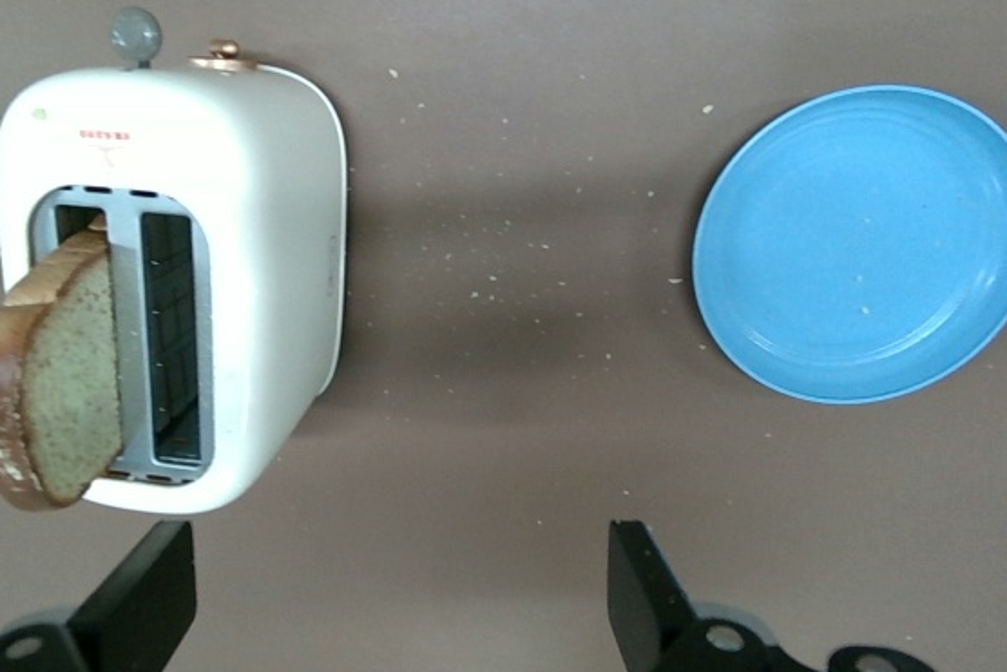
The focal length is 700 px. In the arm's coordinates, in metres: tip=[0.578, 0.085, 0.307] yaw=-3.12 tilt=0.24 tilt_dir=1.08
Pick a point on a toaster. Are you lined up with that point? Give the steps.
Toaster: at (210, 162)
Spot straight below the gripper: (489, 223)
Gap right in the image ≈ -0.111 m
Gap up in the image ≈ 0.064 m
Image right, in the arm's axes = (cos(yaw), sin(yaw)) = (cos(-3.12), sin(-3.12)) = (-1.000, -0.022)
Image up, in the arm's axes = (-sin(yaw), cos(yaw)) = (0.022, -1.000)
Move = gap right × image right + gap up × image up = -0.111 × (-1.000, -0.022) + 0.064 × (0.022, -1.000) = (0.112, -0.062) m
Target = tip + move = (0.578, 0.085) + (0.112, -0.062) = (0.690, 0.023) m
Distance to move = √(0.112² + (-0.062)²) = 0.128 m
Lined up (within 0.02 m)? 0.128 ≥ 0.02, so no
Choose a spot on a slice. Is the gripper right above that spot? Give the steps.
Slice: at (46, 393)
Spot straight below the gripper: (489, 223)
Gap right in the image ≈ -0.165 m
Gap up in the image ≈ -0.020 m
Image right, in the arm's axes = (cos(yaw), sin(yaw)) = (cos(-3.12), sin(-3.12)) = (-1.000, -0.022)
Image up, in the arm's axes = (-sin(yaw), cos(yaw)) = (0.022, -1.000)
Move = gap right × image right + gap up × image up = -0.165 × (-1.000, -0.022) + (-0.020) × (0.022, -1.000) = (0.165, 0.024) m
Target = tip + move = (0.578, 0.085) + (0.165, 0.024) = (0.743, 0.109) m
Distance to move = √(0.165² + 0.024²) = 0.167 m
Lined up (within 0.02 m)? 0.167 ≥ 0.02, so no
